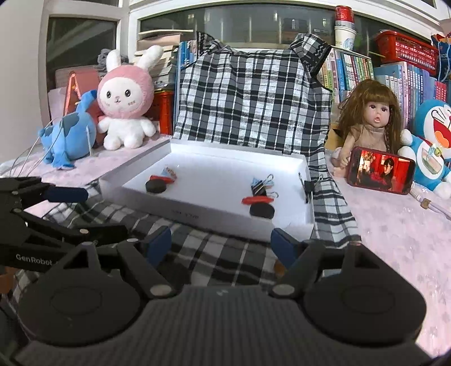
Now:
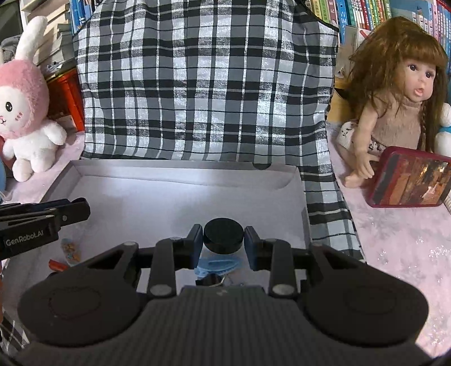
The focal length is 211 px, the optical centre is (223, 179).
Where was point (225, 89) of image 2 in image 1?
[269, 121]
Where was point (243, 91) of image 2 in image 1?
[279, 123]
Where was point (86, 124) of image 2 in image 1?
[177, 126]
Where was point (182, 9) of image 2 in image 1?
[251, 73]
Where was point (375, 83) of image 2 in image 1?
[351, 120]
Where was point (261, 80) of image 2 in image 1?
[289, 119]
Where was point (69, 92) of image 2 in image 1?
[164, 104]
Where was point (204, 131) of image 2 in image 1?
[254, 143]
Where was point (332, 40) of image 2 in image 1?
[328, 97]
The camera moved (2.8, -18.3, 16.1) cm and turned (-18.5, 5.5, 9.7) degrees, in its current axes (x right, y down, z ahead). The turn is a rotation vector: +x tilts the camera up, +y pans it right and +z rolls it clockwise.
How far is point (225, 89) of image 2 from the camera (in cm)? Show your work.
Match in image 1: (269, 121)
Lens distortion: too large to triangulate
Depth ≈ 26.6 cm
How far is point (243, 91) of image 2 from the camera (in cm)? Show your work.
Match in image 1: (279, 123)
Lens distortion: too large to triangulate
Depth ≈ 26.4 cm
